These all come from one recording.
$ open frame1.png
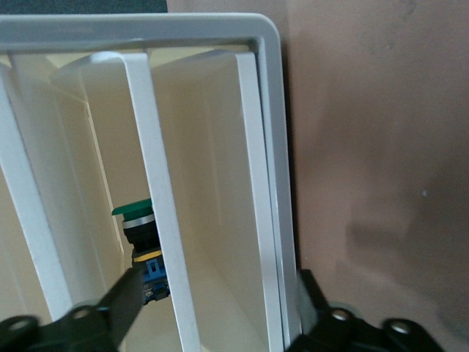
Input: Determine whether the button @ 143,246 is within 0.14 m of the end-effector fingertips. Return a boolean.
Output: true
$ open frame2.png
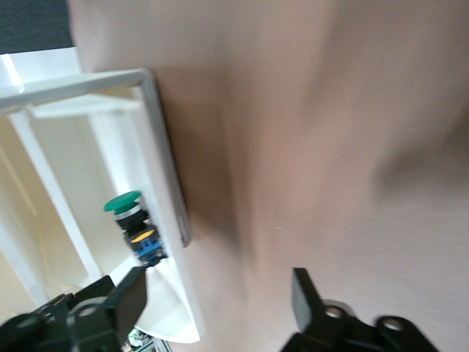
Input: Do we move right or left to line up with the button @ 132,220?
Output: left
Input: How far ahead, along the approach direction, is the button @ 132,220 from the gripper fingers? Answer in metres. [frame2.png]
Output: 0.145 m
